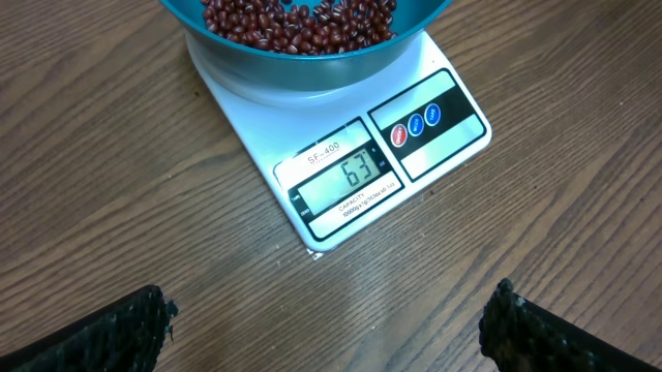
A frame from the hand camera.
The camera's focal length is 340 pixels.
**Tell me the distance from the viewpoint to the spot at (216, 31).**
7.7 inches

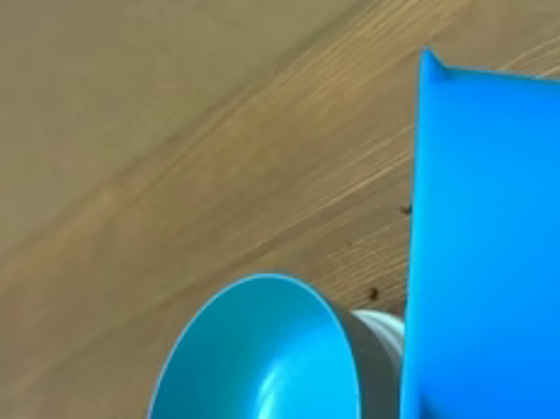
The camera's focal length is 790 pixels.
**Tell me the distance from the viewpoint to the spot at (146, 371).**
26.4 inches

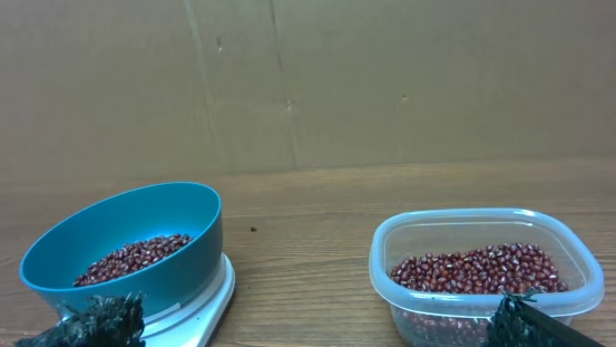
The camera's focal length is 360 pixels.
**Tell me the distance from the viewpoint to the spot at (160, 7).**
23.3 inches

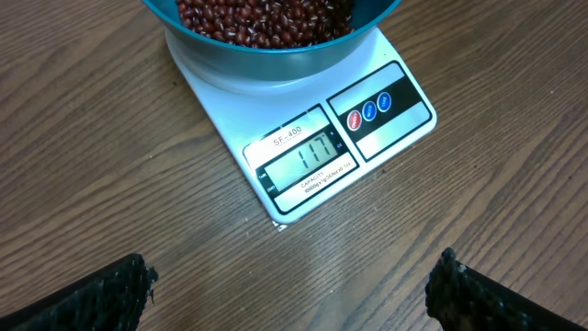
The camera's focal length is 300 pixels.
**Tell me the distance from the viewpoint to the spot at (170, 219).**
8.6 inches

